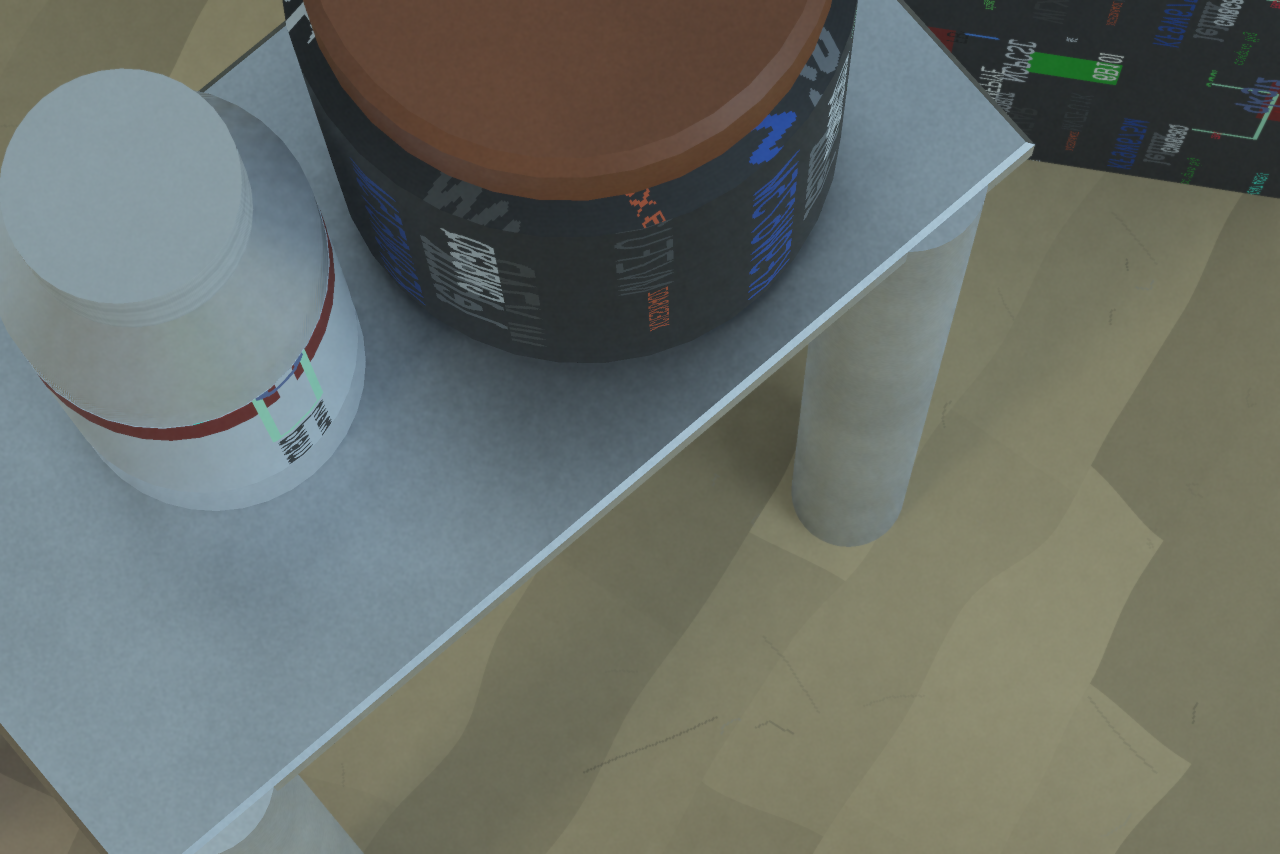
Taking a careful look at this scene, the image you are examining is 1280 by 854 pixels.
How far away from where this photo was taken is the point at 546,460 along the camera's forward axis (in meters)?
0.60

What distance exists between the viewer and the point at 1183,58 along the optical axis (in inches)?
30.77

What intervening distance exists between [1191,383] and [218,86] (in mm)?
311

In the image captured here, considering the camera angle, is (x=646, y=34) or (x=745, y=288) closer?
(x=646, y=34)

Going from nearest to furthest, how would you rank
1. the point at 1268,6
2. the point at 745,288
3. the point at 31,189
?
the point at 31,189, the point at 745,288, the point at 1268,6

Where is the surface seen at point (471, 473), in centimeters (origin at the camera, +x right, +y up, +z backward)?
(-2.5, -0.7, -59.6)

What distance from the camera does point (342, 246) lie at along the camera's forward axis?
0.60 m

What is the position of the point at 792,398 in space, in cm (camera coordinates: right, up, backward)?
(3.2, 0.6, -85.9)

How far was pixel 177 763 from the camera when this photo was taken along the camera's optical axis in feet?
1.93

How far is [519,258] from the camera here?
53.4cm

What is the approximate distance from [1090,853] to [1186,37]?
17.7 cm

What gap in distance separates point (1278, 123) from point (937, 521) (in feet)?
0.37

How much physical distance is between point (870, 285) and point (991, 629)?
0.840 feet

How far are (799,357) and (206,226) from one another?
1.224 ft

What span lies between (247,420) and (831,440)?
0.743 ft

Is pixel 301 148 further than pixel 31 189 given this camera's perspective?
Yes

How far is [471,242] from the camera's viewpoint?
1.746 feet

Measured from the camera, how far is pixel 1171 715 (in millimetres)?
844

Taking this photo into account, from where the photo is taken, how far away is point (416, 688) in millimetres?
847

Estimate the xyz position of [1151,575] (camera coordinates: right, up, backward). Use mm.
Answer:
(107, -31, -850)

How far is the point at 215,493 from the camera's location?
1.910ft

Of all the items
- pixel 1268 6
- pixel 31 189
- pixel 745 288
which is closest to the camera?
pixel 31 189
